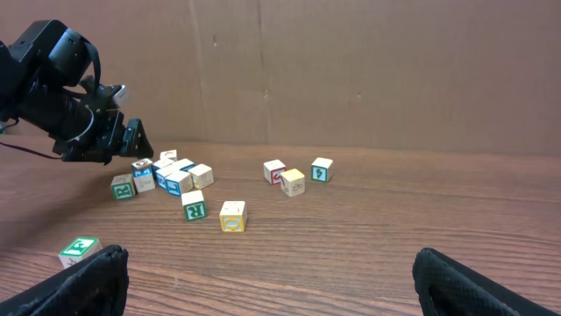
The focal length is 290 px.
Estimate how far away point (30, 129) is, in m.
0.81
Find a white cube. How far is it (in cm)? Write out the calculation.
Position in the image: (203, 179)
Edge pixels: (199, 165), (205, 186)
Apparent size = √((205 − 199)² + (186 − 165)²) = 22 px
True size ≈ 3.8 cm
Depth = focal length × true size ÷ apparent size = 290 × 3.8 ÷ 22 = 50.1 cm
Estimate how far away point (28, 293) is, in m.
0.06
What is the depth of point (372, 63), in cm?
53.5
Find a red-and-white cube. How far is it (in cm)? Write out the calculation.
Position in the image: (273, 167)
Edge pixels: (274, 160), (274, 183)
Apparent size = 183 − 160 = 23 px
True size ≈ 4.1 cm
Depth = focal length × true size ÷ apparent size = 290 × 4.1 ÷ 23 = 51.7 cm
